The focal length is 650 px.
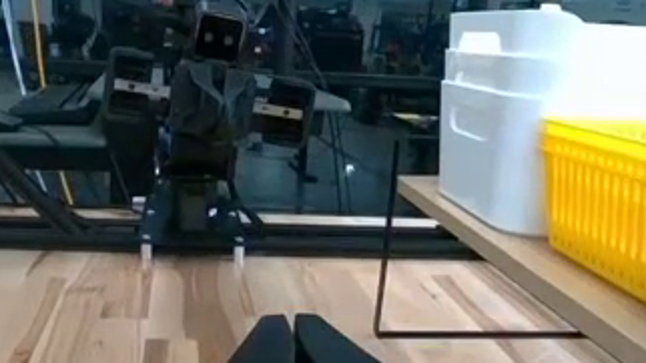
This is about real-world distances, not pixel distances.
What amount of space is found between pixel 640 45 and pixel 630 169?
104 mm

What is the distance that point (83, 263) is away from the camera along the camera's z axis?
0.70m

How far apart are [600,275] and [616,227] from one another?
0.04 meters

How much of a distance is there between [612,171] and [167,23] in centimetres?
43.1

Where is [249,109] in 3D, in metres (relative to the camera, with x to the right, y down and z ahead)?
(-0.066, -0.063, 0.584)

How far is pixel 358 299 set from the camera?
2.231 feet

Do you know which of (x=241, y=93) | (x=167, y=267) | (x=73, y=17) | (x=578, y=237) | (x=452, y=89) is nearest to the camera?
(x=578, y=237)

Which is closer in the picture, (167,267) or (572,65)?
(572,65)

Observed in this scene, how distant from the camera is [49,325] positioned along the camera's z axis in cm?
54.4

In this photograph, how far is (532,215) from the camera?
1.327 ft

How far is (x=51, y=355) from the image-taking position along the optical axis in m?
0.49

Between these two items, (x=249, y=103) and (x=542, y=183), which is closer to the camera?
(x=542, y=183)

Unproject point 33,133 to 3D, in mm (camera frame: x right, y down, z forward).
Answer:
(-529, -89, 1144)

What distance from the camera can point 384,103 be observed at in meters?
3.70

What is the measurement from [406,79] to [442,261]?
116.79 inches

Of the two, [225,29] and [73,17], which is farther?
[73,17]

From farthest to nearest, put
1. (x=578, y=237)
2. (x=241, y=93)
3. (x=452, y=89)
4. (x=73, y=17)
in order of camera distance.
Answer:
(x=73, y=17)
(x=241, y=93)
(x=452, y=89)
(x=578, y=237)

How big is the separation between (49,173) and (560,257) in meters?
0.98

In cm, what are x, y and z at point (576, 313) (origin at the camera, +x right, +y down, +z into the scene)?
(11.5, 6.1, 31.2)

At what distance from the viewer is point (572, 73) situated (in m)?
0.38

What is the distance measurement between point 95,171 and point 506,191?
0.91 metres

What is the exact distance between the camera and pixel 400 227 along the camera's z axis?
2.982 ft

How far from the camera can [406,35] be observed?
3.75 m
